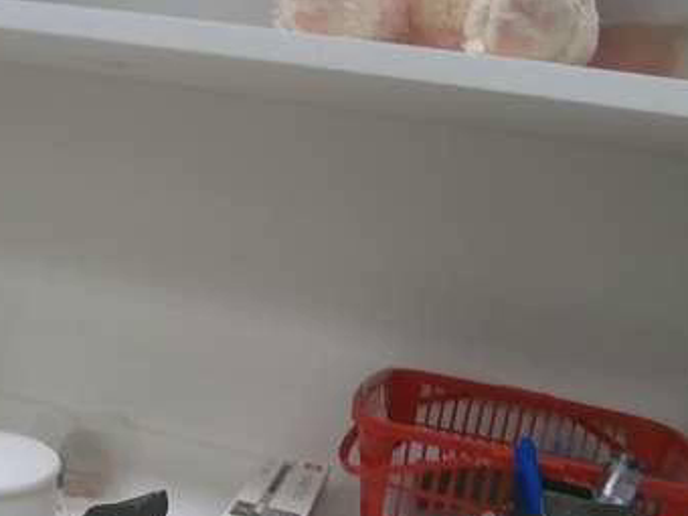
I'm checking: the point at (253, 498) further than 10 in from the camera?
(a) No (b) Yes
(b)
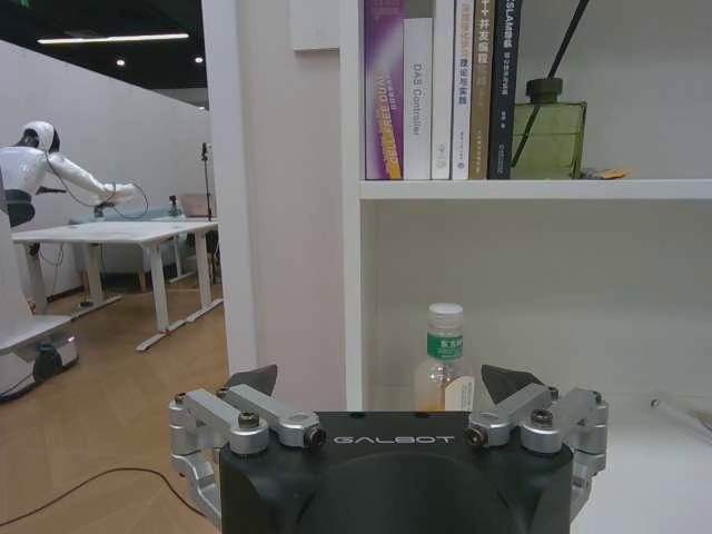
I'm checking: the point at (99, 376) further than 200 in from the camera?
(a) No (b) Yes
(a)
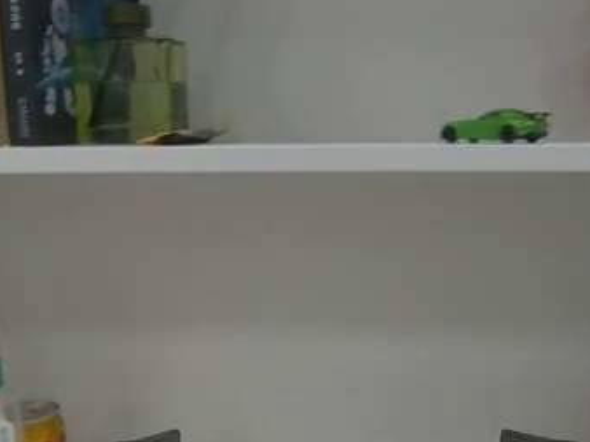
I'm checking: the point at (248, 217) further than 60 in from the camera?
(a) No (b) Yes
(a)
